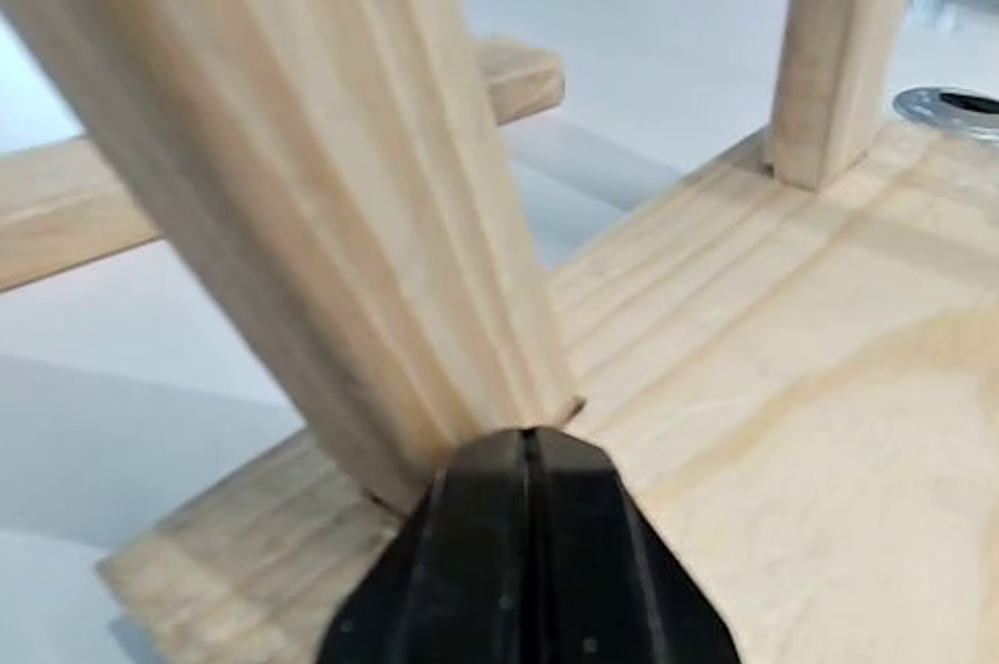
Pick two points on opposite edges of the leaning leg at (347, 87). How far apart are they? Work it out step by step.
Physical span: about 4.5 cm
Opposite edges: (157, 223), (459, 7)
Apparent span = sqrt((459 - 157)^2 + (223 - 7)^2) = 371 px
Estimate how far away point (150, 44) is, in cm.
6.2
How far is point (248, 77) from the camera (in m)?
0.06
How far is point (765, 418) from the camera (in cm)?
11.6
